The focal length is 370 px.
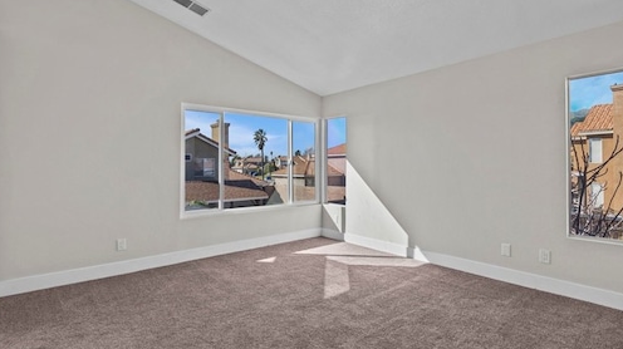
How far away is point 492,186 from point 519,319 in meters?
1.44

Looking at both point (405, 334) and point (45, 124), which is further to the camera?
point (45, 124)

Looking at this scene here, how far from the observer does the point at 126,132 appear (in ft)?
13.3

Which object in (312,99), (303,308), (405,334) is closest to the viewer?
(405,334)

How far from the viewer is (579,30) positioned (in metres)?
3.24

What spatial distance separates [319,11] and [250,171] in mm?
2518

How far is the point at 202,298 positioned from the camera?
337cm

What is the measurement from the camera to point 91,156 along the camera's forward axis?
12.6 feet

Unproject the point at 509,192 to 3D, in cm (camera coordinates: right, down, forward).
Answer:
(201, 18, 378)

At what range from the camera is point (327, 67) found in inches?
191

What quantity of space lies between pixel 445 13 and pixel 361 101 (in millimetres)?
2117

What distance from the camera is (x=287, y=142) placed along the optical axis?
226 inches

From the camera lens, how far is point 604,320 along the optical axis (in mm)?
2887

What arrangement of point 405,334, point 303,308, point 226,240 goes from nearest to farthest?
point 405,334 < point 303,308 < point 226,240

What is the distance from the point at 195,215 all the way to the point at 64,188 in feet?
4.71

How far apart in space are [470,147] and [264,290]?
8.73 feet

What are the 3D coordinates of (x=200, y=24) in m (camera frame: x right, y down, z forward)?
(-1.32, -1.78, 4.31)

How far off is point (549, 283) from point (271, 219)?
3.45 m

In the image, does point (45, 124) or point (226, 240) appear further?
point (226, 240)

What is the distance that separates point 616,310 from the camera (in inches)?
121

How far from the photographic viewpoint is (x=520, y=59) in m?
3.64

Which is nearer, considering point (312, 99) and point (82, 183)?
point (82, 183)

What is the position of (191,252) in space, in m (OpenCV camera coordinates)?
(-1.48, 0.97, 4.60)
